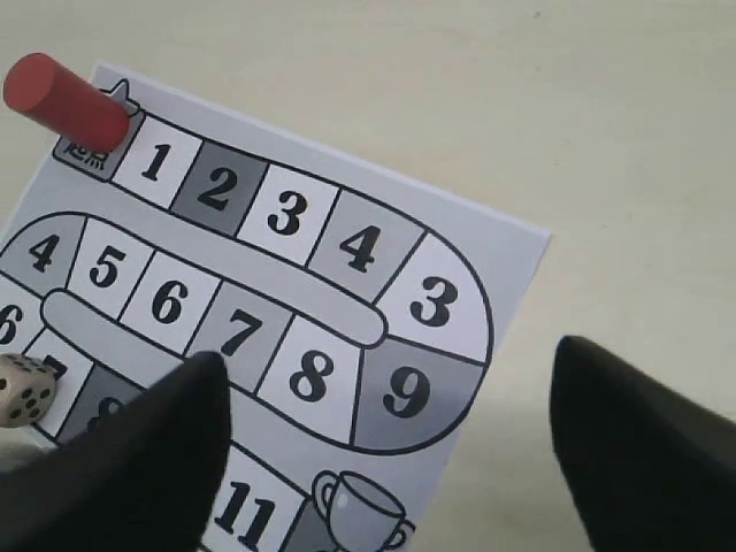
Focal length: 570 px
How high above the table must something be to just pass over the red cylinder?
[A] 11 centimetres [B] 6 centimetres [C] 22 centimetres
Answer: B
